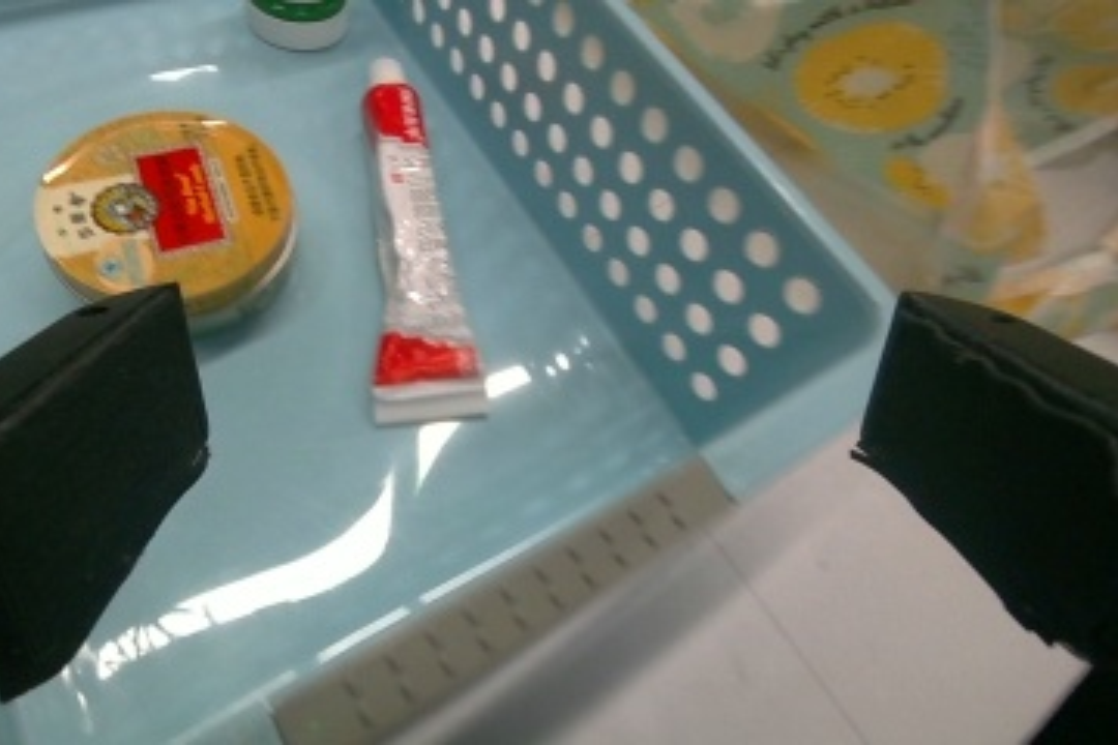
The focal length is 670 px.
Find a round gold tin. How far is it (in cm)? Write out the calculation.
Pixel: (163, 212)
Endpoints: (43, 180), (293, 242)
Size in pixels = √((293 − 43)² + (242 − 180)²) = 258 px
Physical size ≈ 7.0 cm
Distance = focal length × physical size / size in pixels = 670 × 7.0 / 258 = 18.2 cm
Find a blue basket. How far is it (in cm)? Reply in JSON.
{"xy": [762, 311], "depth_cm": 16.9}
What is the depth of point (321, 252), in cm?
22.2
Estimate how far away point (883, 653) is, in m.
0.192
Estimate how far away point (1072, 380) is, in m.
0.060
